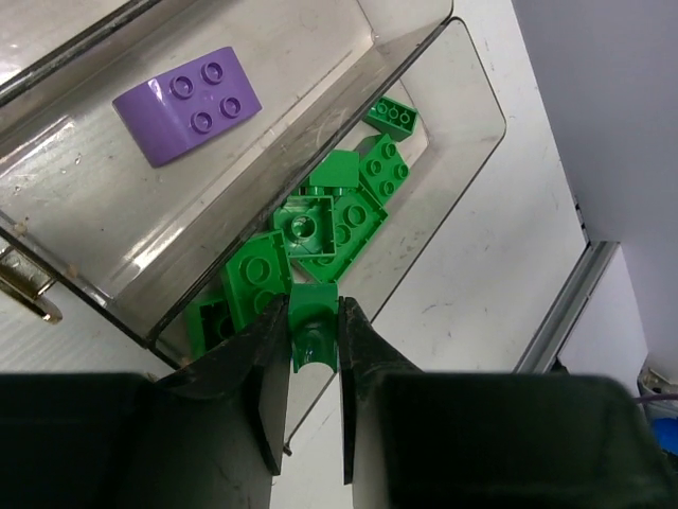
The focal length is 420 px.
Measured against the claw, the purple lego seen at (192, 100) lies left.
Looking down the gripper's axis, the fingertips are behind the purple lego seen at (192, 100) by 8.5 centimetres.
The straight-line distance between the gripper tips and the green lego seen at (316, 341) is 1.6 centimetres.
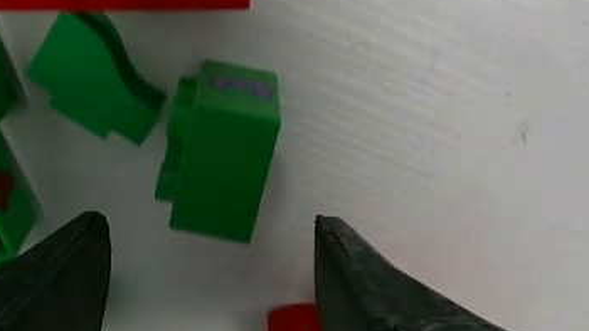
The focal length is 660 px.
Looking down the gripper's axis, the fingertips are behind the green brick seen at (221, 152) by 1.0 centimetres.
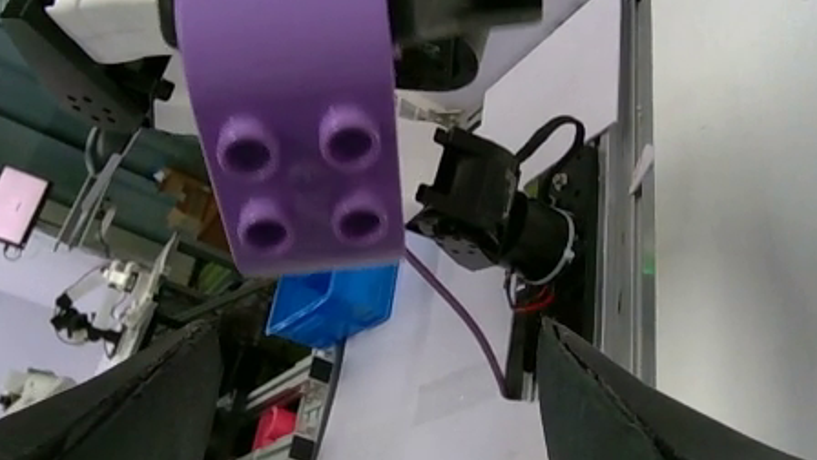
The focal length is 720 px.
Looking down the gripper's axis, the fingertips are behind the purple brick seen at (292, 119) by 0.8 centimetres.
